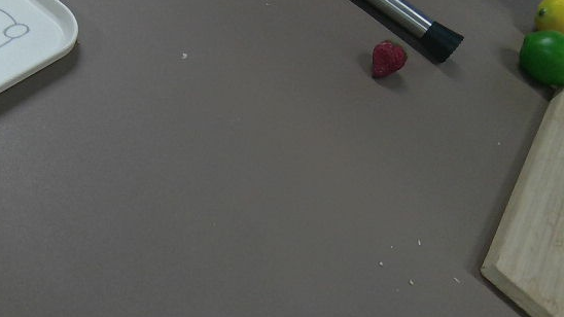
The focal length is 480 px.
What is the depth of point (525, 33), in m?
0.61
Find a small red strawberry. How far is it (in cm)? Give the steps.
Pixel: (389, 56)
Endpoints: (373, 59), (406, 59)
Apparent size = 406 - 373 = 33 px
Physical size ≈ 3.0 cm
Distance from the camera = focal length × physical size / apparent size = 480 × 3.0 / 33 = 43.6 cm
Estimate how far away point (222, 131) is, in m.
0.36
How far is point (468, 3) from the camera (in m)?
0.60
